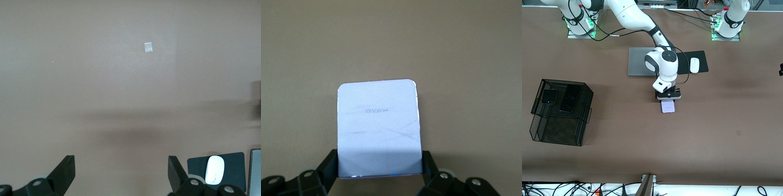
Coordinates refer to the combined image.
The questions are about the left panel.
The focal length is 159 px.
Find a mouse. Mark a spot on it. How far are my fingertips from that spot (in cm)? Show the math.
Where the fingertips would meet: pixel (121, 159), depth ~ 16.4 cm
Mouse: pixel (214, 169), depth ~ 55.5 cm
Ahead = object depth - fingertip depth = 55.5 - 16.4 = 39.1 cm
Right of the fingertips ~ 30.4 cm
Down from the fingertips ~ 18.7 cm
Straight-line distance = sqrt(ahead**2 + right**2 + down**2) = sqrt(39.1**2 + 30.4**2 + 18.7**2) = 52.9 cm
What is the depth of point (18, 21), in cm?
51.9
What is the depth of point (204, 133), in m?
0.559
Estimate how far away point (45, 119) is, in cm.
56.7
